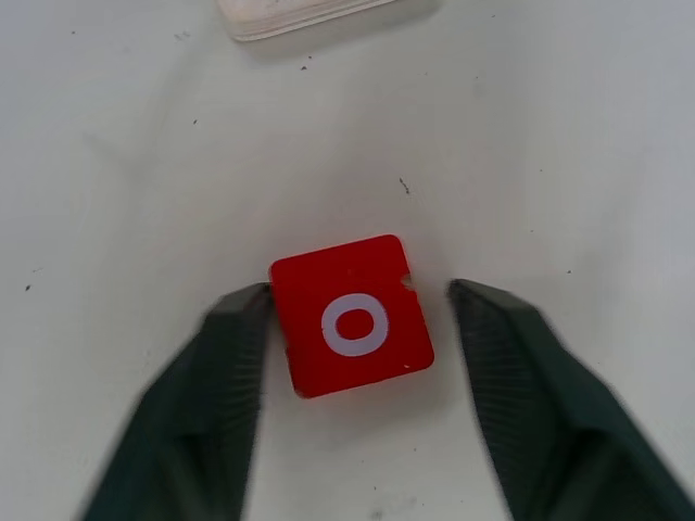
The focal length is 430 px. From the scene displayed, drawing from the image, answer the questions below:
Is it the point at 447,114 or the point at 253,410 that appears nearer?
the point at 253,410

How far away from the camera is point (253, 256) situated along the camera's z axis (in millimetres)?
109

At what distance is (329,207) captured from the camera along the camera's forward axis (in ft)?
0.37

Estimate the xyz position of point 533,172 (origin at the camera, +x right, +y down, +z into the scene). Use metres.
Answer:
(0.052, -0.024, 0.114)

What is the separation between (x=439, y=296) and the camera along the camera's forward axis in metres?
0.11

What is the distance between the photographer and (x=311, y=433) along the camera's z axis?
0.10m

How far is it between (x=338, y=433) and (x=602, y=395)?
5.7 centimetres

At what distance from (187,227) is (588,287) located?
10.4cm

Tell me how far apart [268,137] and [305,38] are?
0.03m

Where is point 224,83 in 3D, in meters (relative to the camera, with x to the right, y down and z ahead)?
(-0.032, -0.048, 0.115)

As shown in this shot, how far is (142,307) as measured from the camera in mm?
105

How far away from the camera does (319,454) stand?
99 millimetres

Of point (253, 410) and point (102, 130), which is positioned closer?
point (253, 410)

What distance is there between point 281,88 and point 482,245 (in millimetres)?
68

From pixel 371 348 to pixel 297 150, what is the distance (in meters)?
0.06

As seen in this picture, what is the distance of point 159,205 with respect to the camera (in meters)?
0.11

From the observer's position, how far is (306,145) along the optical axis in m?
0.11

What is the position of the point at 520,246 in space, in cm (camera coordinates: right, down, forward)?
(4.6, -0.4, 11.1)

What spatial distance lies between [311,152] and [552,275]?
70 mm

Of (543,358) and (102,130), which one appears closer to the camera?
(543,358)

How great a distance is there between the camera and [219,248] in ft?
0.36
